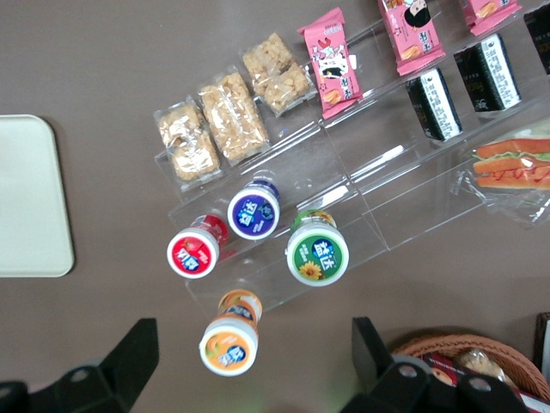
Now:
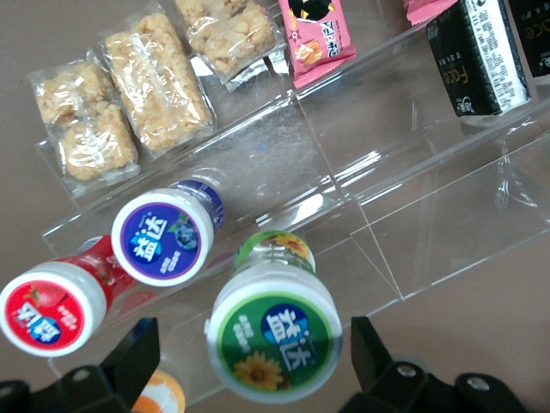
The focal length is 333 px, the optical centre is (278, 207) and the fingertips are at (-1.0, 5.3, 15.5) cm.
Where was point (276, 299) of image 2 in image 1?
[318, 236]
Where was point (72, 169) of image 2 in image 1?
[181, 173]
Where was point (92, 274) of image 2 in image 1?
[211, 234]
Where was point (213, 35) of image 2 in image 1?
[270, 86]
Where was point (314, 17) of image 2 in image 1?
[336, 74]
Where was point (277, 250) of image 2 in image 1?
[315, 218]
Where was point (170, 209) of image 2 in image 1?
[259, 198]
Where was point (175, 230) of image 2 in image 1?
[261, 209]
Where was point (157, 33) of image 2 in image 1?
[235, 86]
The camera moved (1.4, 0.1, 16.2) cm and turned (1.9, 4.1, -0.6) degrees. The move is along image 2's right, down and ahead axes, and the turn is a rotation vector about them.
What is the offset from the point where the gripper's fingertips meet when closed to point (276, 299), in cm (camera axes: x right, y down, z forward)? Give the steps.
Same point in image 1: (318, 236)
Lens distortion: small
Without the rotation = (318, 236) rotated by (-1.9, -4.1, 0.6) degrees = (294, 247)
Shift in y = 247 - 299 = -52 px
Pixels from centre = 247 - 207 = 40 px
Depth = (focal length * move down - pixels from centre * move ahead) / shift = (333 * 0.1 - 40 * 16.2) / (-52) = (33.3 - 648) / (-52) = -614.7 / (-52) = 11.8 cm
Right of the camera = (x - centre x) * depth / focal length = (276 - 278) * 11.8 / 333 = -0.1 cm
Down from the camera = (y - centre y) * depth / focal length = (299 - 207) * 11.8 / 333 = 3.3 cm
From the fingertips = (right, down, depth) - fingertips = (-0.1, 3.3, 11.8) - (-1.0, 5.3, 15.5) = (0.9, -2.0, -3.7) cm
Would the fingertips close on that exact spot? no
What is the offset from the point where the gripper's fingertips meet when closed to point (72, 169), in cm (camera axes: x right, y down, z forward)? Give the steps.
Same point in image 1: (181, 173)
Lens distortion: small
Without the rotation = (181, 173) rotated by (-1.9, -4.1, 0.6) degrees = (155, 182)
Shift in x = 155 - 72 = 83 px
Pixels from centre = 155 - 278 = -123 px
Depth = (focal length * move right - pixels from centre * move ahead) / shift = (333 * 1.4 - (-123) * 16.2) / 83 = (466.2 - (-1992.6)) / 83 = 2458.8 / 83 = 29.6 cm
Right of the camera: about -18.6 cm
Down from the camera: about -3.4 cm
From the fingertips = (right, down, depth) - fingertips = (-18.6, -3.4, 29.6) - (-1.0, 5.3, 15.5) = (-17.6, -8.7, 14.1) cm
Would the fingertips close on that exact spot? no
